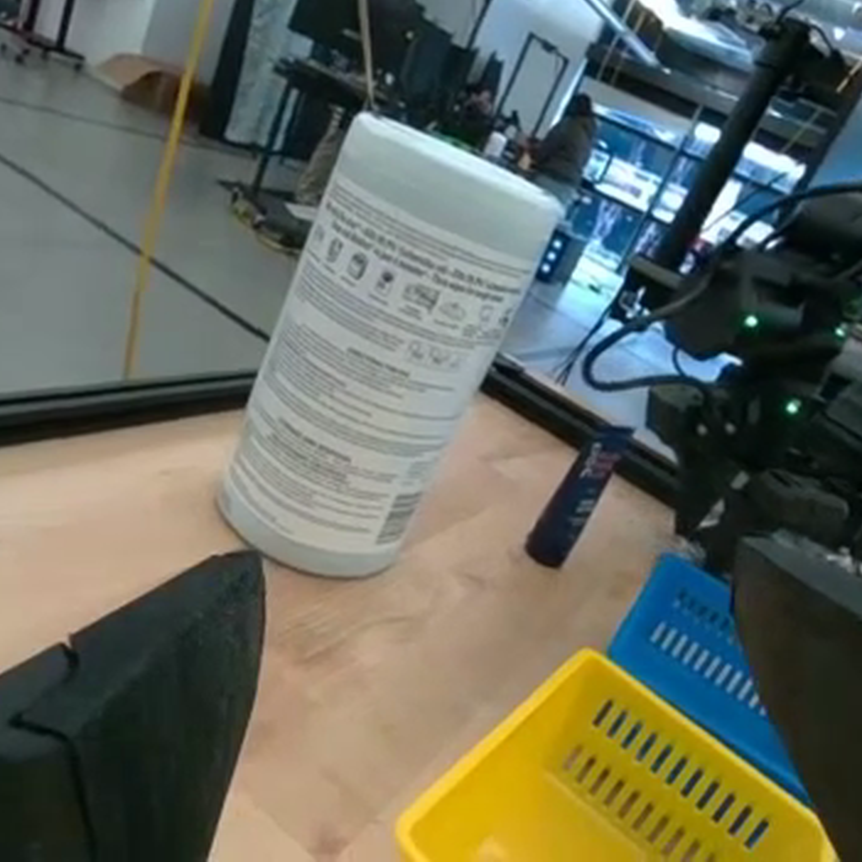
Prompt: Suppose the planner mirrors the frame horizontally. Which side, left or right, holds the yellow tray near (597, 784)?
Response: Left

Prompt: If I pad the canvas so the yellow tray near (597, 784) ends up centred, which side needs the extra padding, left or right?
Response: Right

